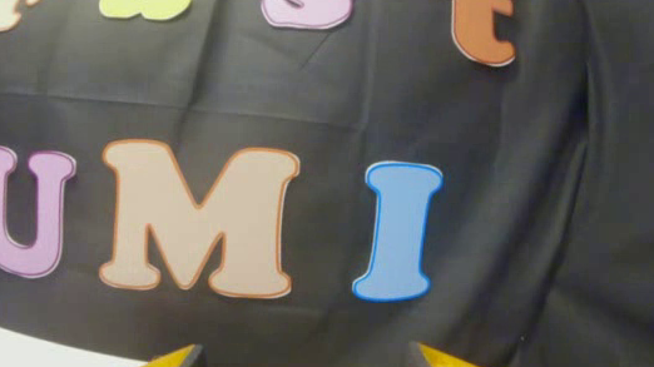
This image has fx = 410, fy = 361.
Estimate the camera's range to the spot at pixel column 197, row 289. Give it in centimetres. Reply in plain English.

It's 68.4 centimetres away.

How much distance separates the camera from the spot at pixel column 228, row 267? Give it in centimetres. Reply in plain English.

Close to 69.2 centimetres.

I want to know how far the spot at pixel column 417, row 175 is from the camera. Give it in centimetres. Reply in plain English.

Roughly 77.7 centimetres from the viewpoint.

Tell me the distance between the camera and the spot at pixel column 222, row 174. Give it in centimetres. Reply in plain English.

Somewhere near 69.3 centimetres.

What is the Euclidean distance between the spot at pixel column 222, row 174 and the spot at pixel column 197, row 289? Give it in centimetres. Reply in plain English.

Close to 24.4 centimetres.

